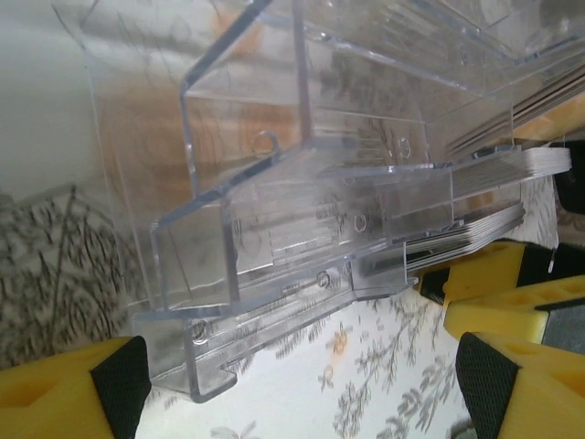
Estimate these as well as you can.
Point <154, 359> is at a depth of 0.104 m.
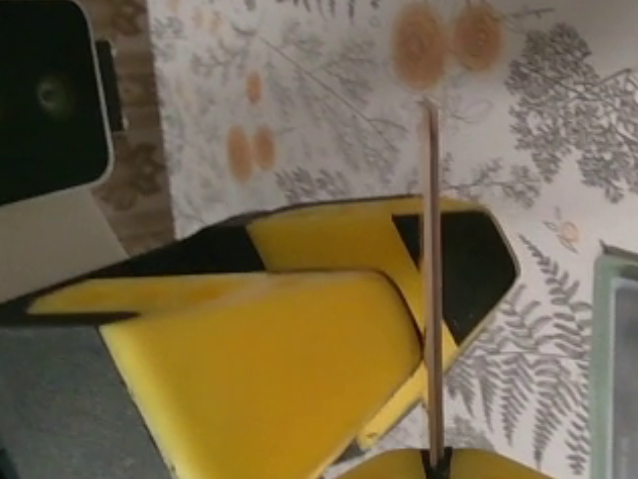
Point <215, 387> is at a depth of 0.110 m.
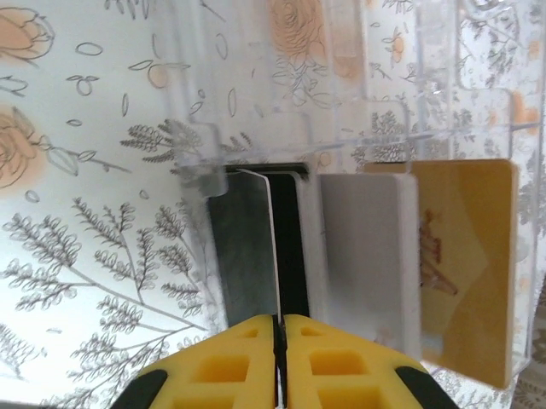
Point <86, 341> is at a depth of 0.131 m.
